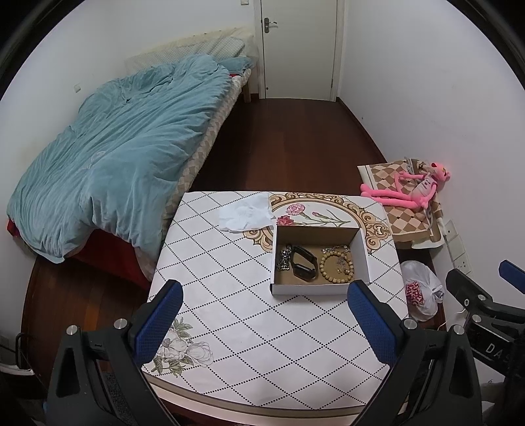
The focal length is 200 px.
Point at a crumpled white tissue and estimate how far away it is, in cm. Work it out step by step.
Pixel: (246, 213)
Opposite edges: (219, 220), (271, 207)
Size in pixels = √((271 - 219)² + (220 - 207)²) = 54 px
True size ≈ 13.0 cm
Depth = focal length · true size / size in pixels = 200 · 13.0 / 54 = 48.1 cm
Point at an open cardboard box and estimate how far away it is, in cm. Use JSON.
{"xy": [320, 289], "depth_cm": 32.6}
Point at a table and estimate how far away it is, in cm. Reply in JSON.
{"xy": [229, 311], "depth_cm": 35.2}
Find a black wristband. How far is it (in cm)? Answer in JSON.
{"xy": [304, 267], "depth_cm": 36.3}
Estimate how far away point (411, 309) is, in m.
0.61
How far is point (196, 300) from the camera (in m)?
0.36
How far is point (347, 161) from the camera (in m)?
1.31
